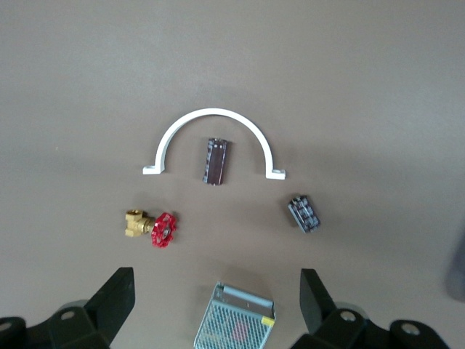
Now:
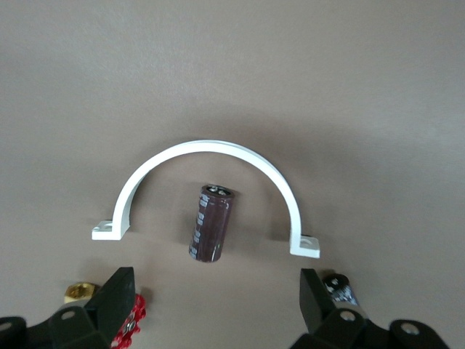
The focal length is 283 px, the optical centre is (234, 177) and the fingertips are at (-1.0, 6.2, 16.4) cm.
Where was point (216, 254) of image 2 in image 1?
[219, 179]
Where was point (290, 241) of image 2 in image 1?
[265, 170]
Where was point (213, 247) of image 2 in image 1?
[217, 174]
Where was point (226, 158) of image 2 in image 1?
[223, 119]
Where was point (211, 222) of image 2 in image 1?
[215, 158]
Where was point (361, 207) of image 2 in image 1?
[312, 148]
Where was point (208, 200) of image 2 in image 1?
[213, 144]
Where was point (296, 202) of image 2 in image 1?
[268, 146]
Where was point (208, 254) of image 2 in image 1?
[214, 179]
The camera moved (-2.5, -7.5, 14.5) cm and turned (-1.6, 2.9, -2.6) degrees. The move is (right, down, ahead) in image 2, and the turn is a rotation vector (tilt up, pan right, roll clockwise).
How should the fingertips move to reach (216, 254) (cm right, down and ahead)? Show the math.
In image 1: (219, 179)
Lens distortion: small
Corrected for the turn = (219, 179) rotated by (1.6, -2.9, 2.6) degrees = (205, 170)
Parallax in y = 170 - 254 = -84 px
Pixels from centre = 170 - 177 = -7 px
Depth = (focal length * move down - pixels from centre * move ahead) / parallax = (283 * (-7.5) - (-7) * 14.5) / (-84) = (-2122.5 - (-101.5)) / (-84) = -2021 / (-84) = 24.1 cm
Right of the camera = (x - centre x) * depth / focal length = (216 - 234) * 24.1 / 283 = -1.5 cm
Down from the camera = (y - centre y) * depth / focal length = (254 - 177) * 24.1 / 283 = 6.6 cm
From the fingertips = (right, down, depth) - fingertips = (-1.5, 6.6, 24.1) - (-1.0, 6.2, 16.4) = (-0.5, 0.4, 7.7) cm
Between the fingers? no
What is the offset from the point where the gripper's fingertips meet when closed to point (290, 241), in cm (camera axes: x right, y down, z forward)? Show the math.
In image 1: (265, 170)
Lens distortion: small
Corrected for the turn = (265, 170) rotated by (1.6, -2.9, 2.6) degrees = (251, 163)
Parallax in y = 163 - 241 = -78 px
Pixels from centre = 163 - 177 = -14 px
Depth = (focal length * move down - pixels from centre * move ahead) / parallax = (283 * (-7.5) - (-14) * 14.5) / (-78) = (-2122.5 - (-203)) / (-78) = -1919.5 / (-78) = 24.6 cm
Right of the camera = (x - centre x) * depth / focal length = (290 - 234) * 24.6 / 283 = 4.9 cm
Down from the camera = (y - centre y) * depth / focal length = (241 - 177) * 24.6 / 283 = 5.6 cm
From the fingertips = (right, down, depth) - fingertips = (4.9, 5.6, 24.6) - (-1.0, 6.2, 16.4) = (5.9, -0.6, 8.2) cm
Between the fingers? no
